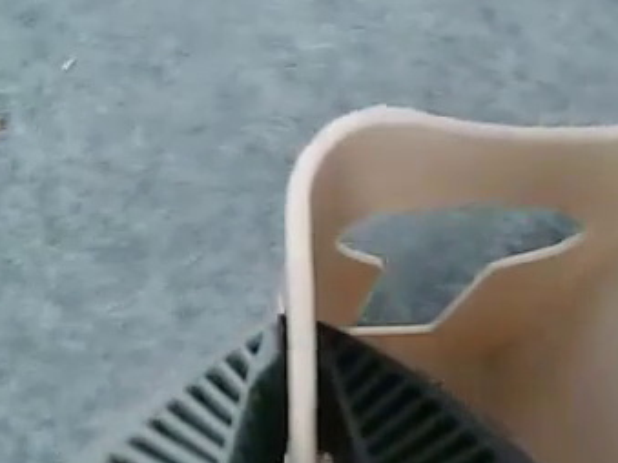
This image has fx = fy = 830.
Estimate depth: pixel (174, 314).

The distance from the camera to pixel (174, 314) is 0.269 m.

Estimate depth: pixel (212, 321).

The distance from the camera to pixel (212, 321) is 0.269 m.

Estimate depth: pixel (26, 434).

The distance from the camera to pixel (26, 434) is 0.254 m.

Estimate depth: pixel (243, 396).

The distance from the camera to pixel (243, 396) is 0.106 m.

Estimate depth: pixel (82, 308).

The distance from the camera to pixel (82, 308) is 0.266 m.

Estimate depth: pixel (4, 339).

The distance from the camera to pixel (4, 339) is 0.259 m.

